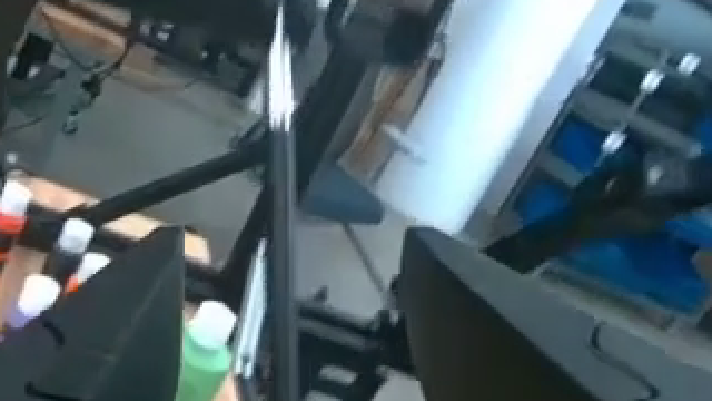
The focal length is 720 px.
Operator: Compute the depth of the surface at column 661, row 1 in camera coordinates. Roughly is fine.
Robot: 5.2 m.
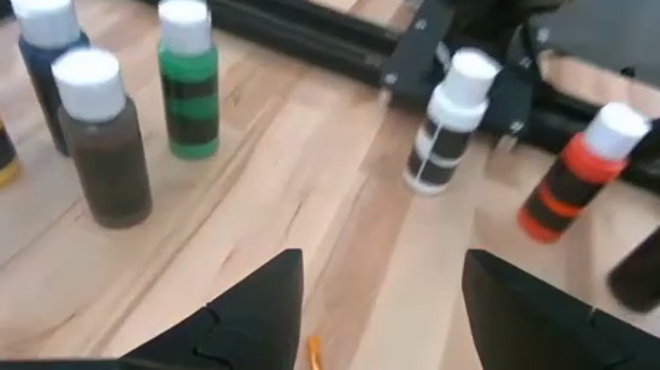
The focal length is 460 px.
Operator: Compute the depth of the surface at column 321, row 288 in camera coordinates. Roughly is fine.
Robot: 0.3 m.
